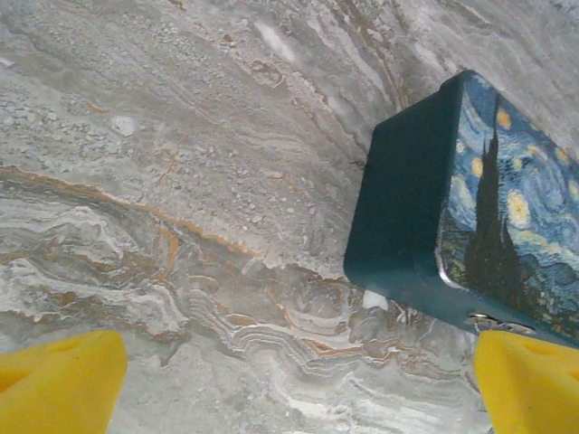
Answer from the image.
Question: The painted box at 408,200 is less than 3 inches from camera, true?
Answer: No

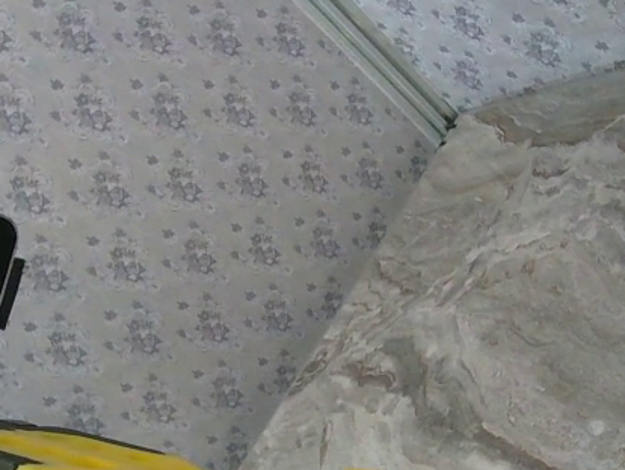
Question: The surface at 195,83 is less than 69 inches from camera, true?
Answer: Yes

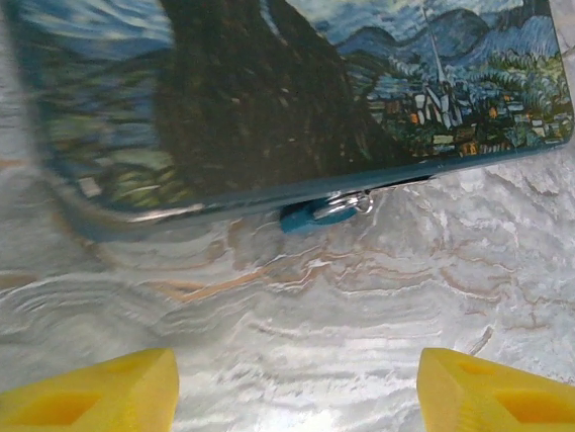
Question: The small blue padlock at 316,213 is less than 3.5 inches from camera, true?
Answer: No

